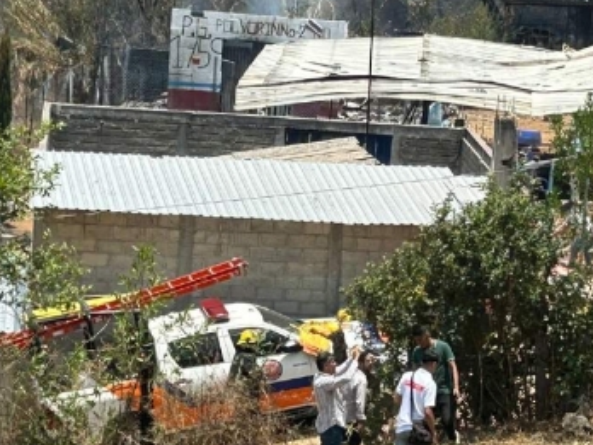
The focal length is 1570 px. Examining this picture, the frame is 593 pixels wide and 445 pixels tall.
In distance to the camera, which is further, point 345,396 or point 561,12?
point 561,12

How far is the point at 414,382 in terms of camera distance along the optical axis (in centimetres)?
1275

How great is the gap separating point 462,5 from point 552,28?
8212mm

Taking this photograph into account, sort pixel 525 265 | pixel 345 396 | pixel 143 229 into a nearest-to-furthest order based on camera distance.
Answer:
pixel 345 396
pixel 525 265
pixel 143 229

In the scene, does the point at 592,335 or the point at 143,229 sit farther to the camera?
the point at 143,229

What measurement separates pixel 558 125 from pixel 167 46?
33446 millimetres

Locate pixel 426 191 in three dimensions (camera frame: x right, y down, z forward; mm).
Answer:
(1893, -447, 22814)

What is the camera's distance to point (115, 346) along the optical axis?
14.7m

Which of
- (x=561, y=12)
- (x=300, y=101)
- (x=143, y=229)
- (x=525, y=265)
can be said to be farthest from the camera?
(x=561, y=12)

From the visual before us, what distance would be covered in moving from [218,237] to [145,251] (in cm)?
774

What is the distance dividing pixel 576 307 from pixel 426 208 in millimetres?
6298

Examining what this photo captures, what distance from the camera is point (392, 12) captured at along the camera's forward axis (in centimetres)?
6565

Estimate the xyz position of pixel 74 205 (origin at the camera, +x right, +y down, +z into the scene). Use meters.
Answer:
(-3.01, -0.23, 21.12)

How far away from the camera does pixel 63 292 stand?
46.0 ft

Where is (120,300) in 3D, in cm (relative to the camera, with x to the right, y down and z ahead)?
(-168, 75, 1492)

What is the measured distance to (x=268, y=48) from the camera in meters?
33.7

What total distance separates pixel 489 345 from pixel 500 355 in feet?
0.49

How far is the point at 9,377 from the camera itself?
51.6 feet

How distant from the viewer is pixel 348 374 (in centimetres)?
1335

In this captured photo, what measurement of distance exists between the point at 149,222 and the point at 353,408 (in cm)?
898

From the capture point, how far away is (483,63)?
29.8m

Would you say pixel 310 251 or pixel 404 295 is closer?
pixel 404 295

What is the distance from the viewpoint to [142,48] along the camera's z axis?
4540 cm
